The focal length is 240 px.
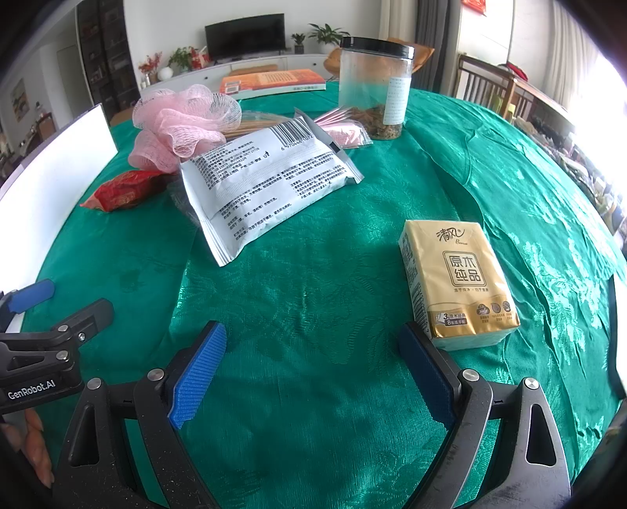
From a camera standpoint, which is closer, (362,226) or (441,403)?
(441,403)

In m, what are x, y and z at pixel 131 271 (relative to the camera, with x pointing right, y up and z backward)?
(-0.129, -0.009, -0.140)

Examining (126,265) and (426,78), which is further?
(426,78)

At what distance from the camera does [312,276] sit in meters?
0.137

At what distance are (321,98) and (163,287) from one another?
381mm

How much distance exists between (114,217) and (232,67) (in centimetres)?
270.4

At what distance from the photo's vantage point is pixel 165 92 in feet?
0.462

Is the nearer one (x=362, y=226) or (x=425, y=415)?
(x=425, y=415)

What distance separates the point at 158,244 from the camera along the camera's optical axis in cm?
15.5

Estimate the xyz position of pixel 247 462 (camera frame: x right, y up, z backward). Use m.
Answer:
(-0.028, -0.091, -0.076)

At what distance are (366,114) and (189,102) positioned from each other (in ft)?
0.592

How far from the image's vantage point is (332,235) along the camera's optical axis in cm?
15.5

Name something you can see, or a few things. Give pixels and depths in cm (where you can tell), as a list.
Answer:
- orange book (274,80): 37.5 cm
- pink mesh bath puff (184,123)
- white printed pouch (263,184): 15.2 cm
- red packet (124,190): 16.3 cm
- yellow tissue pack (455,278): 10.3 cm
- black lid (377,47)

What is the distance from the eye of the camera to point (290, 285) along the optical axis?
13.3 centimetres

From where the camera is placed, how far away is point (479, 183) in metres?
0.199

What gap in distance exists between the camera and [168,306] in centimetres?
12.5

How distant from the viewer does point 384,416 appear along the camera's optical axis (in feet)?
0.293

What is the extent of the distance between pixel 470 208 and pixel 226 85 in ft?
1.589
